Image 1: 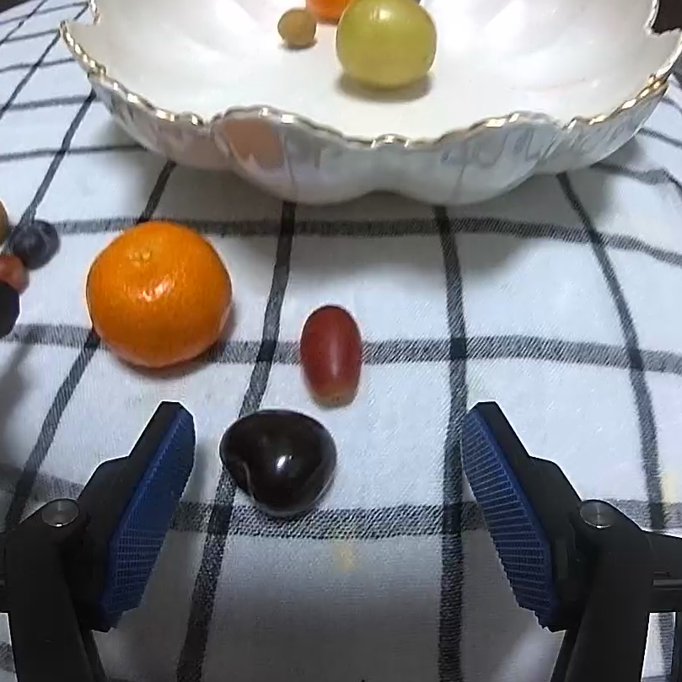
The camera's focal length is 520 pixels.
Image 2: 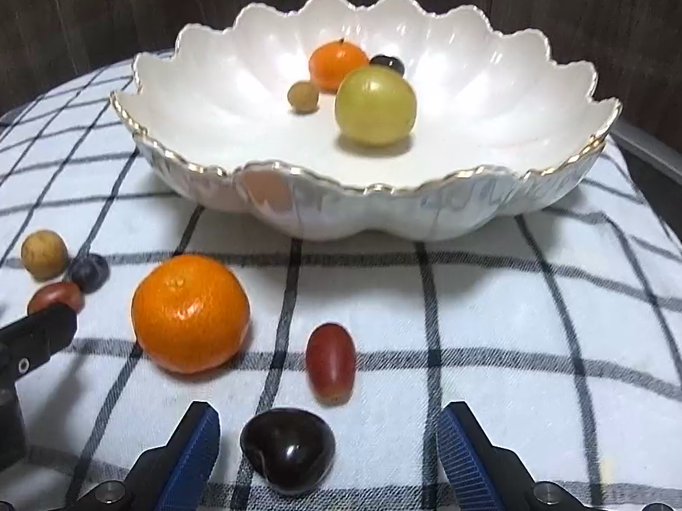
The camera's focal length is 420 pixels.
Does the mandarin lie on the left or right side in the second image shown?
left
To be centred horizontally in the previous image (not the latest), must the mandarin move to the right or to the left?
right
